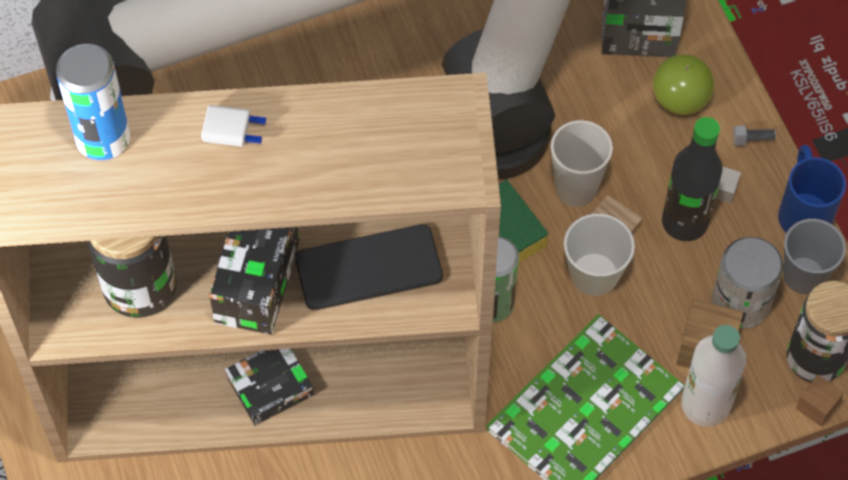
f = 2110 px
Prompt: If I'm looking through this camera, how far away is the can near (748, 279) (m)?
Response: The can near (748, 279) sits about 2.5 m away.

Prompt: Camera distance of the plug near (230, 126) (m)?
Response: Estimated at 2.1 m.

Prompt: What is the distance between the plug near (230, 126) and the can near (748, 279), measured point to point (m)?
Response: Around 0.8 m, point to point.

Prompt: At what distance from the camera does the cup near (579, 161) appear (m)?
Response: About 2.7 m.

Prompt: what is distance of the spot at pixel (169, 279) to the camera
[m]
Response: Around 2.3 m.

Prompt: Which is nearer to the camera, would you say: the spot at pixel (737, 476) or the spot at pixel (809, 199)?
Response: Closer: the spot at pixel (809, 199)

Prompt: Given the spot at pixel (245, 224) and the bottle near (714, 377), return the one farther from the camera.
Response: Looks like the bottle near (714, 377).

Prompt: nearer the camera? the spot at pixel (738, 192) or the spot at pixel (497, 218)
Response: The spot at pixel (497, 218), I think.

